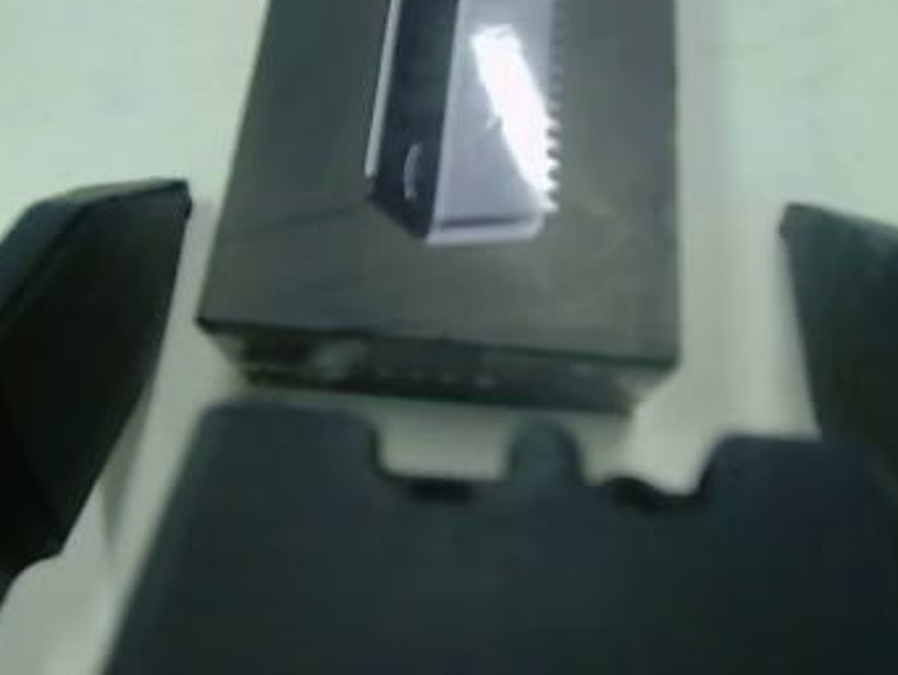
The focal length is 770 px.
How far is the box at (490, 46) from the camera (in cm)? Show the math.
True size ~ 5.4 cm
Endpoints: (265, 28), (674, 61)
Apparent size = sqrt((674 - 265)**2 + (61 - 28)**2) = 410 px
Depth = focal length * true size / apparent size = 770 * 5.4 / 410 = 10.1 cm
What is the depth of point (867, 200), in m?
0.122
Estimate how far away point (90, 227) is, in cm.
8.8
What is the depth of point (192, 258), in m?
0.114
